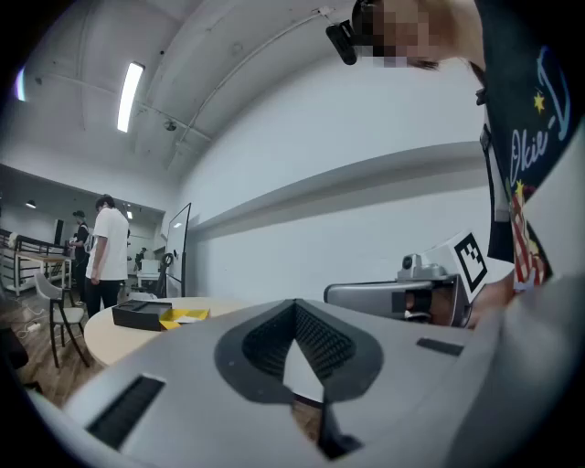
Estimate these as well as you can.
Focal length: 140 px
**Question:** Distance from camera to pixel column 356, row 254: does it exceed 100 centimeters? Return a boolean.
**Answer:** False

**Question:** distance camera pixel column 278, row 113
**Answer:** 96.8 centimeters.

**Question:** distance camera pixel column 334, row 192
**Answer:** 77.3 centimeters.

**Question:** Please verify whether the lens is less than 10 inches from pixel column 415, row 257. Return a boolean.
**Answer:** True

